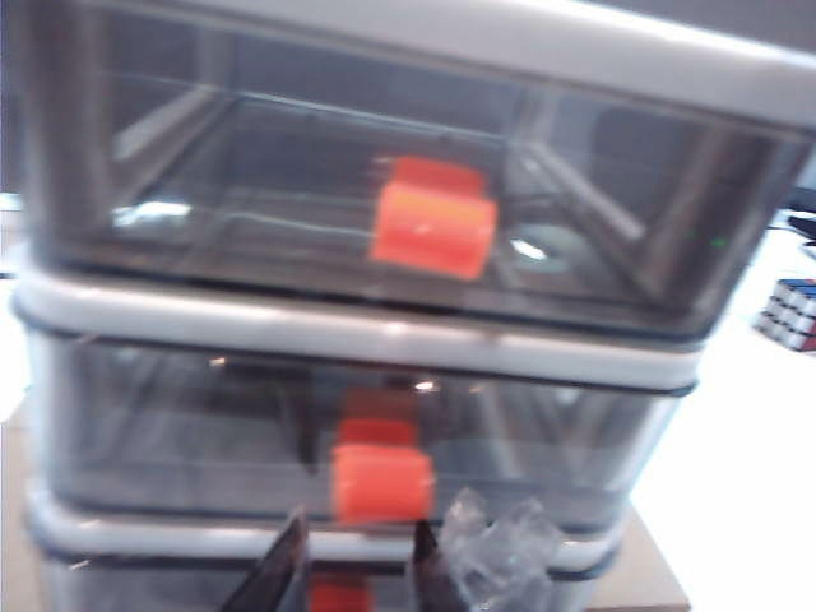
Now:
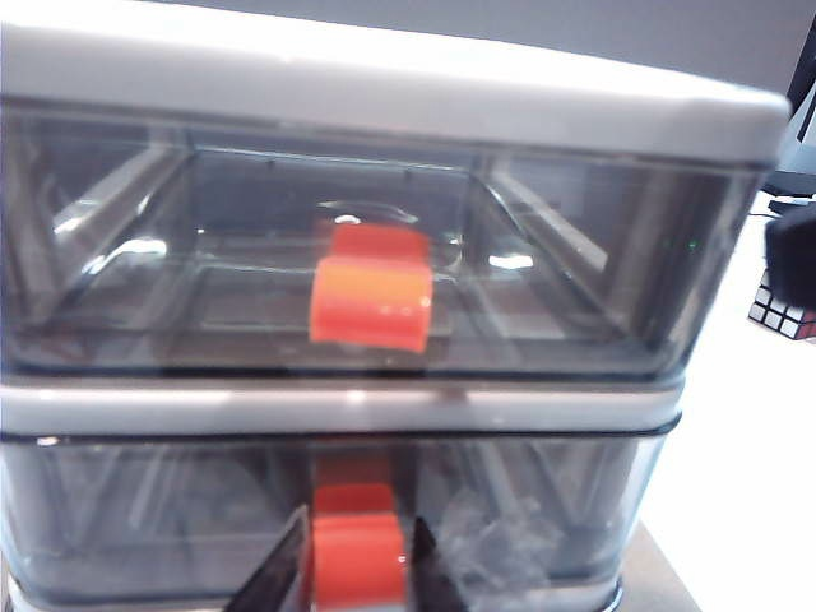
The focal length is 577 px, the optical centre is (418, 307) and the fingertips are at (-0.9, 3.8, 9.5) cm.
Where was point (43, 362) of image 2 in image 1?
[94, 264]
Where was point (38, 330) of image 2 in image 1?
[90, 239]
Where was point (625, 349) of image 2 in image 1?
[653, 312]
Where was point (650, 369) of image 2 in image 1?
[676, 331]
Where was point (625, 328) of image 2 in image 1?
[654, 293]
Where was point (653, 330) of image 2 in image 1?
[682, 297]
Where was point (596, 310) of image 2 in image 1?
[625, 277]
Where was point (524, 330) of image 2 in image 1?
[554, 289]
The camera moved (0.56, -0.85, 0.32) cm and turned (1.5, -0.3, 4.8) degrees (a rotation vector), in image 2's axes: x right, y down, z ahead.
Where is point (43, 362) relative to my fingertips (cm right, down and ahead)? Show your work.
In image 1: (94, 264)
Lens distortion: small
Without the rotation = (94, 264) rotated by (-1.5, 0.3, -4.8) degrees = (96, 306)
Disparity in y = 306 - 362 = -56 px
Pixels from centre = 306 - 307 = -1 px
Depth = (focal length * move down - pixels from centre * move ahead) / disparity = (577 * (-0.85) - (-1) * 0.32) / (-56) = (-490.45 - (-0.32)) / (-56) = -490.13 / (-56) = 8.8 cm
Right of the camera = (x - centre x) * depth / focal length = (43 - 418) * 8.8 / 577 = -5.7 cm
Down from the camera = (y - centre y) * depth / focal length = (362 - 307) * 8.8 / 577 = 0.8 cm
From the fingertips = (right, down, depth) - fingertips = (-5.7, 0.8, 8.8) - (-0.9, 3.8, 9.5) = (-4.8, -3.0, -0.7) cm
Is that point where the fingertips would close? no
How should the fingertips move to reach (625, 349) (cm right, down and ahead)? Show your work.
In image 1: (653, 312)
Lens distortion: small
Without the rotation = (653, 312) rotated by (-1.5, 0.3, -4.8) degrees = (657, 307)
Disparity in y = 307 - 349 = -42 px
Pixels from centre = 307 - 307 = 0 px
Depth = (focal length * move down - pixels from centre * move ahead) / disparity = (577 * (-0.85) - 0 * 0.32) / (-42) = (-490.45 - 0) / (-42) = -490.45 / (-42) = 11.7 cm
Right of the camera = (x - centre x) * depth / focal length = (625 - 418) * 11.7 / 577 = 4.2 cm
Down from the camera = (y - centre y) * depth / focal length = (349 - 307) * 11.7 / 577 = 0.9 cm
From the fingertips = (right, down, depth) - fingertips = (4.2, 0.9, 11.7) - (-0.9, 3.8, 9.5) = (5.1, -2.9, 2.2) cm
Is that point where the fingertips would close? no
